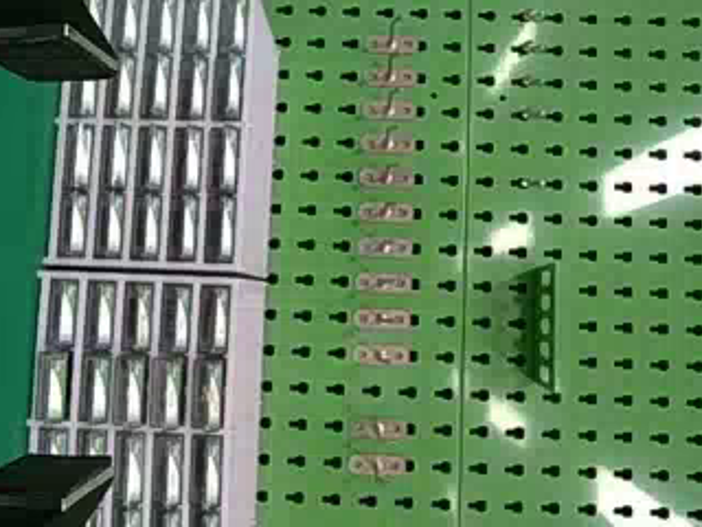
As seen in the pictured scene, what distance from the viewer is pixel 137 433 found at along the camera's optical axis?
1.636 ft

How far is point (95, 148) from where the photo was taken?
0.532 meters

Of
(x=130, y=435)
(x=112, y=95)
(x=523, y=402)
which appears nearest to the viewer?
(x=130, y=435)

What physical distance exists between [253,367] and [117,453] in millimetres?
175

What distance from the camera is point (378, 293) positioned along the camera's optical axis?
2.168 feet

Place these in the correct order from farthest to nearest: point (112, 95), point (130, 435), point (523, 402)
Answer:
point (523, 402) → point (112, 95) → point (130, 435)

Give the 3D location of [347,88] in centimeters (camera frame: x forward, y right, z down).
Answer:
(68.8, -0.5, -25.3)

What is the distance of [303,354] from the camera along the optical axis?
0.671 meters

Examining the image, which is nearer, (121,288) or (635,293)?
(121,288)

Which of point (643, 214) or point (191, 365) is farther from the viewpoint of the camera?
point (643, 214)

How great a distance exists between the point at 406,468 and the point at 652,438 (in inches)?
13.63

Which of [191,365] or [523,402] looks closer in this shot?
[191,365]

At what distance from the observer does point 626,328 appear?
66.4cm

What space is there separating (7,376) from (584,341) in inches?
27.29

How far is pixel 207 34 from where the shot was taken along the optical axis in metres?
0.536

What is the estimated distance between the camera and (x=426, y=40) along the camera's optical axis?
0.690 meters

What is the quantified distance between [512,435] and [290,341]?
33.7 cm

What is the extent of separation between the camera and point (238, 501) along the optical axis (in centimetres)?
54.4

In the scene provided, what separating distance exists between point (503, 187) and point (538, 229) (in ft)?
0.251

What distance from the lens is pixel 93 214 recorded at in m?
0.526

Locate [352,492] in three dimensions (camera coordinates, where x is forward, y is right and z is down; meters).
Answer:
(0.640, 0.001, 0.313)

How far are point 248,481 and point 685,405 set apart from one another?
0.593 m

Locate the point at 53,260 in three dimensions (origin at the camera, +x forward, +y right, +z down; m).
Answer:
(0.525, -0.330, -0.004)
